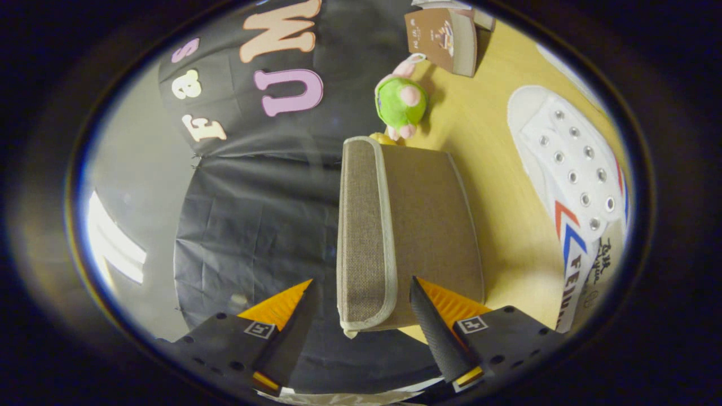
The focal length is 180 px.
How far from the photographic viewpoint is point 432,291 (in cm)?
11.4

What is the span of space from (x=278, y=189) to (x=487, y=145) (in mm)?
992

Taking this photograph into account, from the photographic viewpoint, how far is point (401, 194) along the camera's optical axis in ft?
0.691

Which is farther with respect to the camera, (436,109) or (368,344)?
(368,344)

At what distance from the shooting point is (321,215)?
2.988 ft

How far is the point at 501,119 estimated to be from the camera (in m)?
0.157

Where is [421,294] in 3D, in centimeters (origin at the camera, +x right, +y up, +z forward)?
(3.9, -6.8, 11.3)

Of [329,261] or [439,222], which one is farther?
[329,261]

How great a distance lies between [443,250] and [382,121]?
30.92 inches

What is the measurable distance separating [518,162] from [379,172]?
0.555ft

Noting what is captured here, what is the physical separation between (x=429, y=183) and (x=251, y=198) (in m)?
0.997

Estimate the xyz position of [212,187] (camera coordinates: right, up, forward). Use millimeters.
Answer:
(-1008, 173, 909)

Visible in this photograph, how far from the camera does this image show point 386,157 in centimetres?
23.7

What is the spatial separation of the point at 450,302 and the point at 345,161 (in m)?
0.204

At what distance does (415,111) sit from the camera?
1.027 ft

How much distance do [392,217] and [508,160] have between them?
6.45 inches

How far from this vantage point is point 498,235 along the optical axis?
185 millimetres

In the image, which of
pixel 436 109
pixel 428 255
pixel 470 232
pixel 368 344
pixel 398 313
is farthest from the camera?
pixel 368 344

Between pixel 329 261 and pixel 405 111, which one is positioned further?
pixel 329 261

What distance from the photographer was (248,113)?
0.695 metres

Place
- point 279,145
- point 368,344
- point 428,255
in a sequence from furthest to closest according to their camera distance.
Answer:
point 279,145
point 368,344
point 428,255

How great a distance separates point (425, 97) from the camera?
0.303 m

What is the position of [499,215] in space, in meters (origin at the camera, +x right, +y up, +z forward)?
(0.166, -0.008, 0.186)
